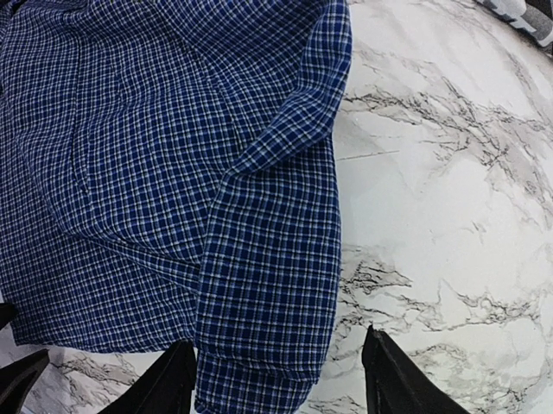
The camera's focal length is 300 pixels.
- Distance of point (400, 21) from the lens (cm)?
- Estimated at 19.5 cm.
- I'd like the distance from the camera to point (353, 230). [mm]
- The camera is 175 mm from point (353, 230).
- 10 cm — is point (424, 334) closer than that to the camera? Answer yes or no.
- no
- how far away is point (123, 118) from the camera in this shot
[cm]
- Estimated at 16.5 cm.
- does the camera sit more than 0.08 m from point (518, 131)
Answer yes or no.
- yes
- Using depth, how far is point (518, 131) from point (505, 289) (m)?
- Estimated: 0.129 m.
